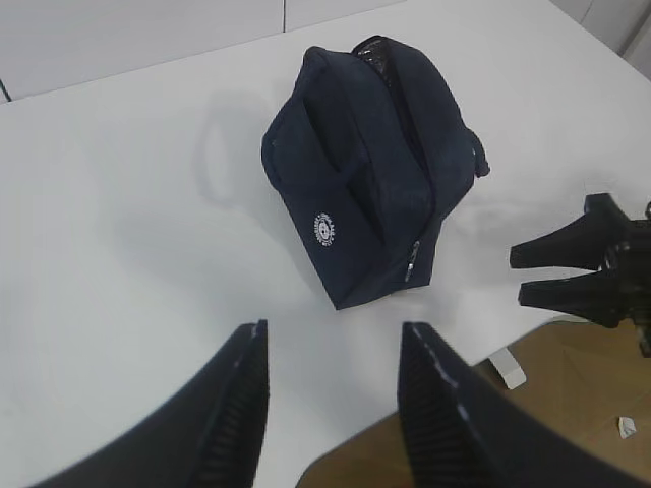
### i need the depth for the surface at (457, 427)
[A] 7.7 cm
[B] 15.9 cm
[A] 7.7 cm

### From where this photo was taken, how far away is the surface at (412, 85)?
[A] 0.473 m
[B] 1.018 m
[A] 0.473 m

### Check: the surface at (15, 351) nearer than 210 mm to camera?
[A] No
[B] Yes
[A] No

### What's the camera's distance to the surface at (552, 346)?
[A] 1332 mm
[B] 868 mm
[A] 1332 mm

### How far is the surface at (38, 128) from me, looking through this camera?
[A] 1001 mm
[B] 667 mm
[B] 667 mm

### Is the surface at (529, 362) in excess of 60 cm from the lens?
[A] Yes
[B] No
[A] Yes

